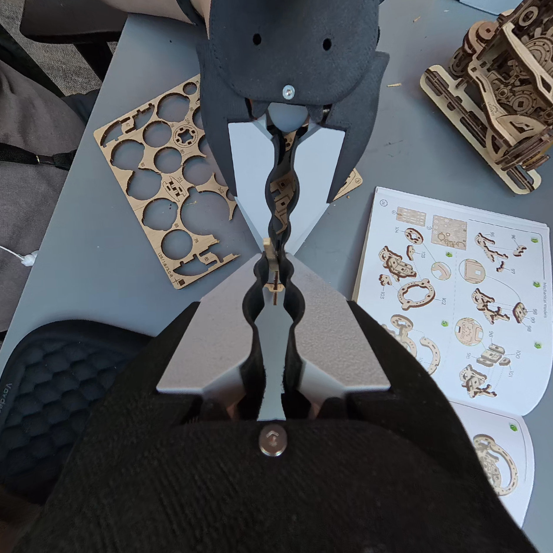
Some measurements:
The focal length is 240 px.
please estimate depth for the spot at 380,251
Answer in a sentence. Seen from the camera, the spot at 380,251 lies at a depth of 0.188m.
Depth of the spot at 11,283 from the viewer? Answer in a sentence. The distance between the lens and the spot at 11,283 is 0.252m.
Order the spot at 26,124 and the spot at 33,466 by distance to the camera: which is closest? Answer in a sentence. Checking the spot at 26,124 against the spot at 33,466, the one with less depth is the spot at 33,466.
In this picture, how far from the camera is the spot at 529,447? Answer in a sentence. From the look of it, the spot at 529,447 is 0.166m from the camera.
